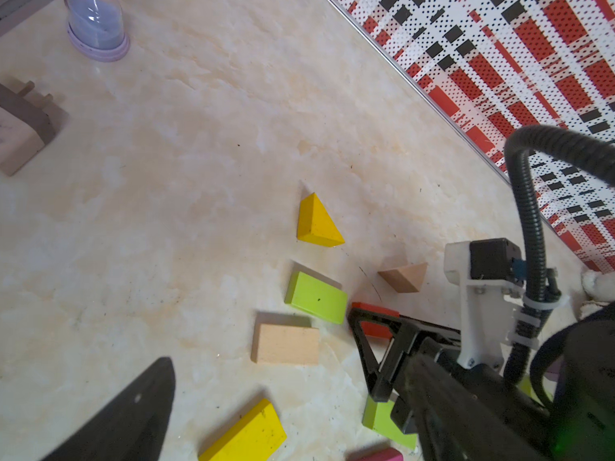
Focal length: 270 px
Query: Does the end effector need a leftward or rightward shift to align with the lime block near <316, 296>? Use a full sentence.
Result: Measured against the claw, the lime block near <316, 296> lies right.
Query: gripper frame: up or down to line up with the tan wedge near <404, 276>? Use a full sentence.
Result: In the end effector's frame, pointing straight at the tan wedge near <404, 276> requires the gripper to move down.
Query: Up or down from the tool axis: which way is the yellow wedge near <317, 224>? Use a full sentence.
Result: To aim directly at the yellow wedge near <317, 224>, the end effector must shift, in its own frame, down.
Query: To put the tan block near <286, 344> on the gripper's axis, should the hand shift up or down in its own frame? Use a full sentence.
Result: In the end effector's frame, pointing straight at the tan block near <286, 344> requires the gripper to move down.
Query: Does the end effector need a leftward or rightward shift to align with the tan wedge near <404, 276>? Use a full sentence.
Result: Measured against the claw, the tan wedge near <404, 276> lies right.
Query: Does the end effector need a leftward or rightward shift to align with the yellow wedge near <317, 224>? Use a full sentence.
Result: Measured against the claw, the yellow wedge near <317, 224> lies right.
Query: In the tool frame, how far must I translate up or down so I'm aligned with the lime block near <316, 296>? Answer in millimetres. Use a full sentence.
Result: The up/down offset of the lime block near <316, 296> from the tool axis, in gripper coordinates, is 92 millimetres down.
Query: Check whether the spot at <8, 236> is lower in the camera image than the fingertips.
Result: Nope.
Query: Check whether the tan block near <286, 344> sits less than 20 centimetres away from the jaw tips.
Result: yep
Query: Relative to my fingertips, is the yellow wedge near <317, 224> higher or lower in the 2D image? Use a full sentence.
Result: The yellow wedge near <317, 224> is higher in the 2D image.
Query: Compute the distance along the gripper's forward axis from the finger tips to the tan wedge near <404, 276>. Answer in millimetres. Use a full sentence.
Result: Along the gripper's pointing direction, the tan wedge near <404, 276> lies ahead of the fingertips by 179 millimetres.
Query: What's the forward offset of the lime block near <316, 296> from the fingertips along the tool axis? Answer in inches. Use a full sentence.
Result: The fingertips would draw even with the lime block near <316, 296> after a forward move of 5.4 inches.
